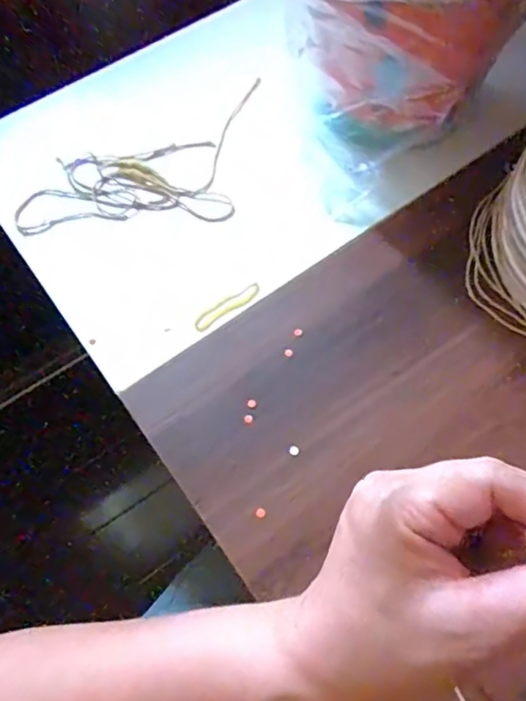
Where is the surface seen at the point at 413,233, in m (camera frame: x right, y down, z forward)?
(0.112, -0.087, 0.410)

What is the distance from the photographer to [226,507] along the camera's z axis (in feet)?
1.06

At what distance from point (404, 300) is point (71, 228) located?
254mm

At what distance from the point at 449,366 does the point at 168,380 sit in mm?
185

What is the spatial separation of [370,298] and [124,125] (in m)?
0.35

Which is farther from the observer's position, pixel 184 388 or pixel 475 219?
pixel 475 219

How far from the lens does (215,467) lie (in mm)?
336

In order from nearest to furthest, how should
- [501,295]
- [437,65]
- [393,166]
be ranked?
[437,65] < [501,295] < [393,166]

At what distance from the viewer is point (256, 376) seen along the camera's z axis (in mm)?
363

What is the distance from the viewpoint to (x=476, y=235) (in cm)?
40.4

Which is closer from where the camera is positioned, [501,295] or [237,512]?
[237,512]

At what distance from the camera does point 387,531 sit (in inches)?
7.30

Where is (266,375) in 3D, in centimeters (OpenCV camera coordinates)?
(0.2, 1.7, 36.3)

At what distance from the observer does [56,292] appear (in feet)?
1.33

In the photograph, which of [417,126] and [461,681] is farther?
[417,126]

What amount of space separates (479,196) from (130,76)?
36.1 cm

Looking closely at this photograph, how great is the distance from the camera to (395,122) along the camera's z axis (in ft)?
1.23

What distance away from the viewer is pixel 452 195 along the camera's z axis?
1.385ft

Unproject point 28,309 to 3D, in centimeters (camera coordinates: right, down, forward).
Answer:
(-14.4, -2.5, 33.9)

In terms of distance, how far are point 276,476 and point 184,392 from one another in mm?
81

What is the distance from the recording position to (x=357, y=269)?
40.0 centimetres

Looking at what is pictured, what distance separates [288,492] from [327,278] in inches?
6.15

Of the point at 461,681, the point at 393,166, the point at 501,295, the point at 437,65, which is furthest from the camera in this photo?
the point at 393,166
